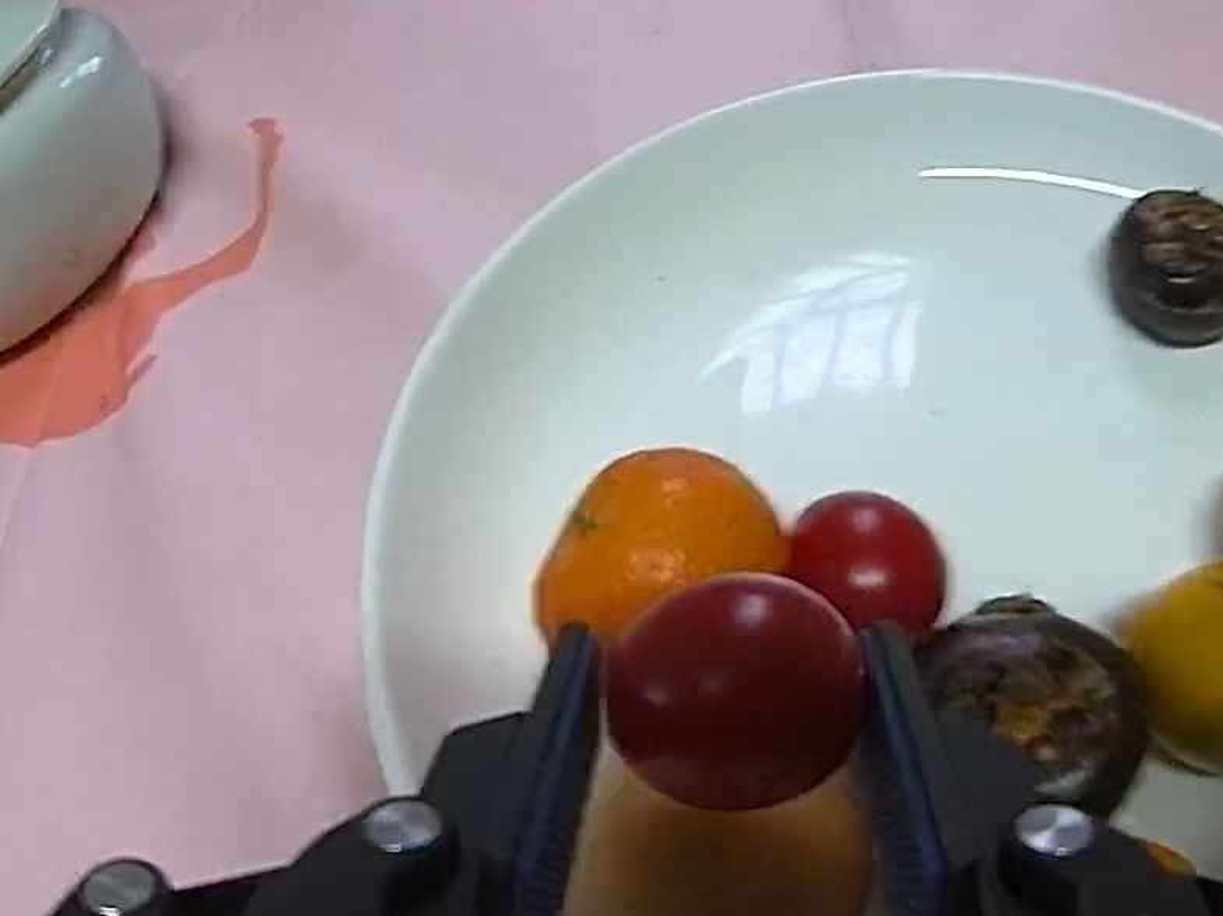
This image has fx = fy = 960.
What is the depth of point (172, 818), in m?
0.16
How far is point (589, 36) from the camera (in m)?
0.31
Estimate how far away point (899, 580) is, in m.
0.16
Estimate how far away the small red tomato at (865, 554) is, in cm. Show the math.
Physical size ≈ 2.9 cm
Edge pixels: (808, 508), (938, 614)
Size in pixels = √((938 - 808)² + (614 - 508)²) = 168 px
Depth = focal length × physical size / size in pixels = 960 × 2.9 / 168 = 16.6 cm
